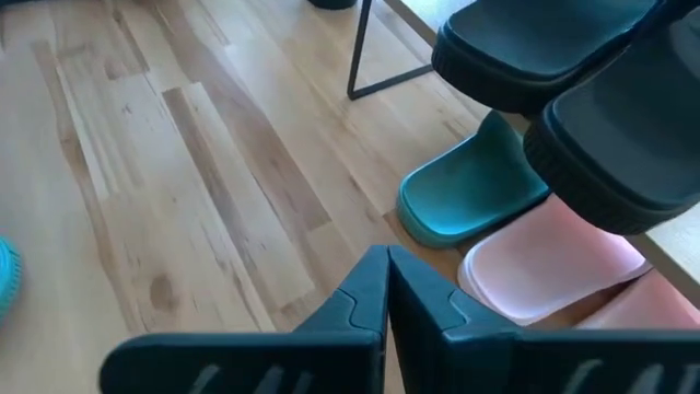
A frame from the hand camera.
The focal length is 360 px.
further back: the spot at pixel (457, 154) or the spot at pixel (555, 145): spot at pixel (457, 154)
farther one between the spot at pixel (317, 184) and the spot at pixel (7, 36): spot at pixel (7, 36)
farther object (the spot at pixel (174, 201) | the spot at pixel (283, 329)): spot at pixel (174, 201)
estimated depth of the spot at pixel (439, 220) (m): 0.323
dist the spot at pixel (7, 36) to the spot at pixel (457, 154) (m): 0.536
